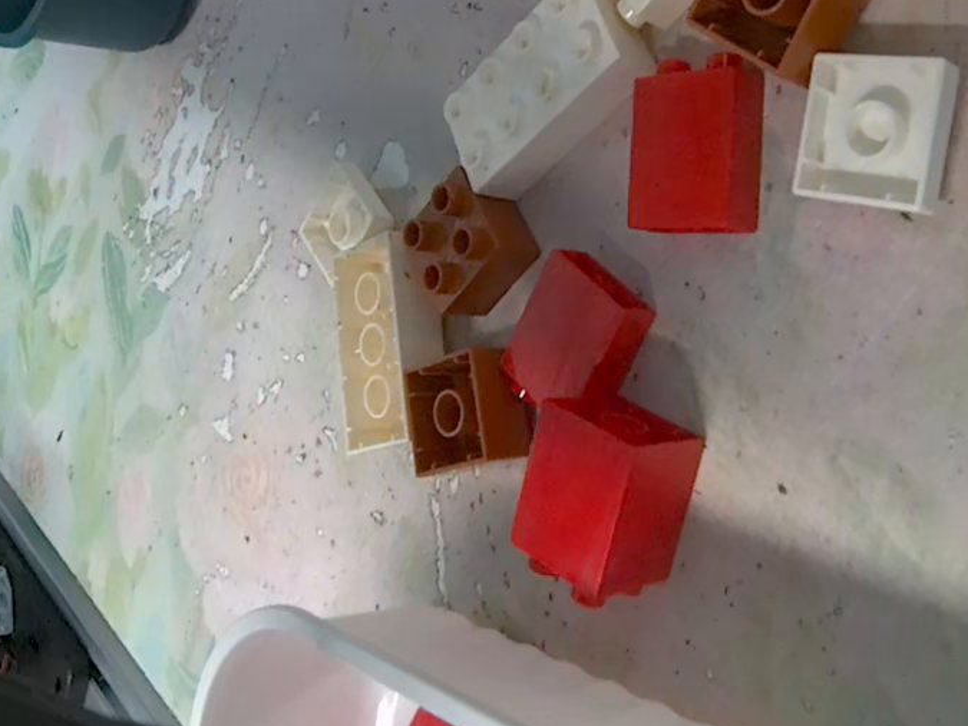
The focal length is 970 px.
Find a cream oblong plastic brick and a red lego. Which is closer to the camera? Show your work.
Cream oblong plastic brick: pixel (562, 68), depth ≈ 28.1 cm
Red lego: pixel (610, 456), depth ≈ 24.1 cm
Comparison: 24.1 < 28.1
Closer to the camera: red lego
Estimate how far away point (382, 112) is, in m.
0.359
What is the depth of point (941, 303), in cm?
22.2
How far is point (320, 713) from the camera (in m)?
0.308
